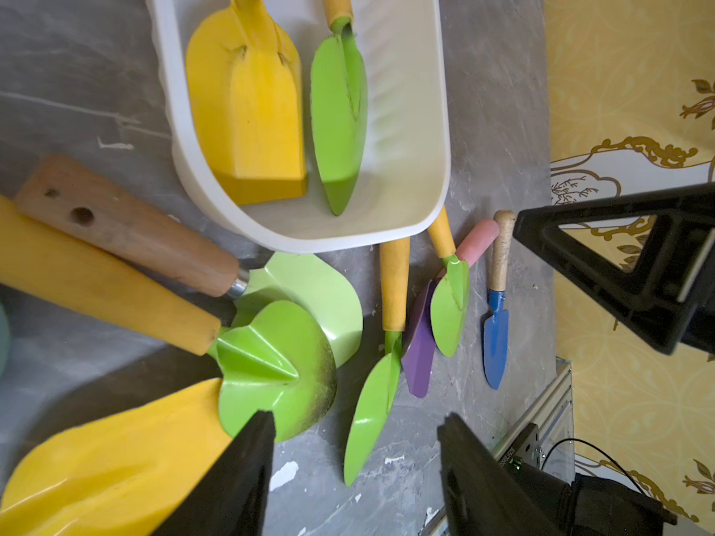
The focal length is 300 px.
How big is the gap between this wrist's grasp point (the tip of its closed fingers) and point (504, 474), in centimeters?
4.4

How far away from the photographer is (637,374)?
0.544 metres

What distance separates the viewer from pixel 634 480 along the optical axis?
55.5cm

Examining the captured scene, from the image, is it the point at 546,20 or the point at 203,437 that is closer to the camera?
the point at 203,437

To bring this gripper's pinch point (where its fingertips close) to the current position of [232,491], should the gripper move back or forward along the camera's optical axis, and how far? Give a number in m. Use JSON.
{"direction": "back", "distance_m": 0.032}

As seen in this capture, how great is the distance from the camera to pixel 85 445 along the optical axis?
0.120 m

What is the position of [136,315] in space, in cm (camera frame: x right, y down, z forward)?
(-8.8, 1.8, 11.7)

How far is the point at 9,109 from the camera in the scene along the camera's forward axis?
0.111 m

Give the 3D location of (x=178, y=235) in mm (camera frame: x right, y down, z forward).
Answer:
(-78, -14, 127)

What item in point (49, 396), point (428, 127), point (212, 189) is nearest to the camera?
point (212, 189)

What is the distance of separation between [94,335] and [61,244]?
0.150ft

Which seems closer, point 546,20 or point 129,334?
point 129,334

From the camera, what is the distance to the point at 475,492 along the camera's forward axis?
0.073 metres

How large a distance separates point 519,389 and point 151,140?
0.508 metres

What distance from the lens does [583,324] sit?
0.590 meters

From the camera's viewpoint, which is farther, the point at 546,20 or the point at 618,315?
the point at 546,20

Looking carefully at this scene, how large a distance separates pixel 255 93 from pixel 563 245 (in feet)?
0.566

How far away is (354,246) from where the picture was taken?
0.142m

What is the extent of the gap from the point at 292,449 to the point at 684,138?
674mm

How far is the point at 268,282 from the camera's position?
0.174 meters

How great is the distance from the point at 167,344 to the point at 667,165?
69.9cm

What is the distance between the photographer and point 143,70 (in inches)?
5.47

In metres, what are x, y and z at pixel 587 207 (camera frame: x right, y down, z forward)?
(0.109, -0.027, 0.144)

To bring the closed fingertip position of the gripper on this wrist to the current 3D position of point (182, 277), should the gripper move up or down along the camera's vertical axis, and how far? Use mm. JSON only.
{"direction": "up", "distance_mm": 44}

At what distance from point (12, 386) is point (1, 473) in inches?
1.20

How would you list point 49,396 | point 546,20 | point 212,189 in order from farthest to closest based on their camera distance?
1. point 546,20
2. point 49,396
3. point 212,189

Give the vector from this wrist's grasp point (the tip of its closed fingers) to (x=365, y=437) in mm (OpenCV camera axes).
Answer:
(8, 64, 117)
